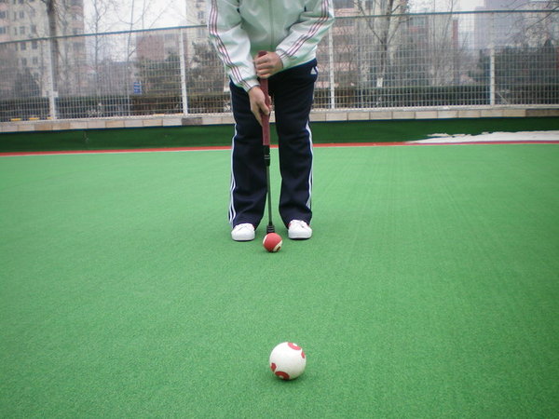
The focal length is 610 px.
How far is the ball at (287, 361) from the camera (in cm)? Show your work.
Edges: (287, 341), (287, 380)
Physical size ~ 7.9 cm
Size in pixels = 380 - 341 = 39 px
Depth = focal length * physical size / size in pixels = 610 * 7.9 / 39 = 123.6 cm
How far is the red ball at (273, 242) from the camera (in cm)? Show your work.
Edges: (272, 232), (272, 252)
Physical size ~ 7.8 cm
Size in pixels = 252 - 232 = 20 px
Depth = focal length * physical size / size in pixels = 610 * 7.8 / 20 = 237.9 cm
